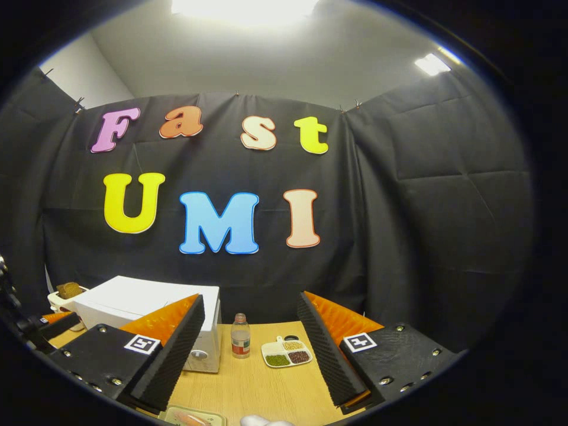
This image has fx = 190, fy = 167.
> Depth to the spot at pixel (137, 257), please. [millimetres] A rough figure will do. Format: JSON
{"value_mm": 619}
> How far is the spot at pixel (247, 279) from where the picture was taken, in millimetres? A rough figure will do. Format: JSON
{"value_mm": 750}
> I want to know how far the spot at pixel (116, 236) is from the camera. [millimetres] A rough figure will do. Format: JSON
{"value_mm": 592}
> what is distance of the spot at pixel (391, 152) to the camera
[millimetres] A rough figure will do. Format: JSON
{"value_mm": 751}
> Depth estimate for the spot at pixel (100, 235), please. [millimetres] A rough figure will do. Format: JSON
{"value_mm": 554}
